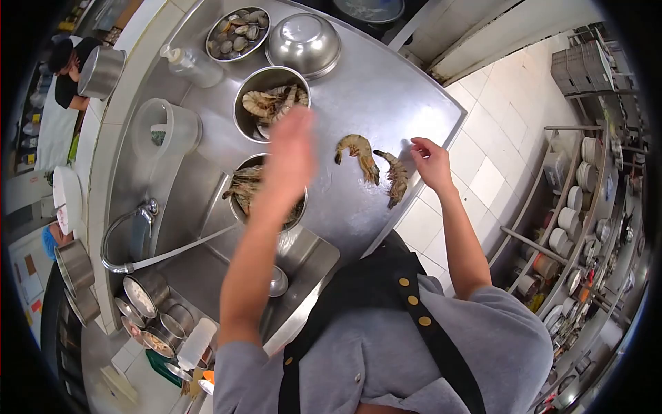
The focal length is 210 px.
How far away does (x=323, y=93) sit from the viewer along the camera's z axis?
0.451 m

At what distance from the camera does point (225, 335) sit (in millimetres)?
259

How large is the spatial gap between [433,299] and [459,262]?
5.20 inches

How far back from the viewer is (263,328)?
70.6 cm

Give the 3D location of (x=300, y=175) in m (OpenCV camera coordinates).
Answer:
(-0.042, -0.034, 0.276)

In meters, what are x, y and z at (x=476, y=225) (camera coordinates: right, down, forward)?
(1.169, 0.197, 1.438)

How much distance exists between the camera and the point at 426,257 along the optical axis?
1343 millimetres

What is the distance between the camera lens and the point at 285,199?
275mm

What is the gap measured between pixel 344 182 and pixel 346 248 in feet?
0.547

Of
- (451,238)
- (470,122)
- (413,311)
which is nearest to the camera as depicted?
(413,311)

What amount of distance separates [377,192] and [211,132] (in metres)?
0.449

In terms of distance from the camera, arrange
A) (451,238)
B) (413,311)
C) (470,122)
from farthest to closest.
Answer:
(470,122), (451,238), (413,311)

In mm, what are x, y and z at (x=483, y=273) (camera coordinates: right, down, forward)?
(303, 144, 330)

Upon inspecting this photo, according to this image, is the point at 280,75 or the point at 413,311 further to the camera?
the point at 280,75

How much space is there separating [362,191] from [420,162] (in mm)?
155

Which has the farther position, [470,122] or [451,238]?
[470,122]

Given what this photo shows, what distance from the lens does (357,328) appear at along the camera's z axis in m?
0.252

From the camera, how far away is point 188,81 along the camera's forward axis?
0.393 meters

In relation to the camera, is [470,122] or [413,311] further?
[470,122]

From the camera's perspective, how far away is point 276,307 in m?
0.830

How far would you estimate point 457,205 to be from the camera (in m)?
0.366

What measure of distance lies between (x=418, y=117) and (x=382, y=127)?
0.320 feet

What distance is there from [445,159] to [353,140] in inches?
8.06
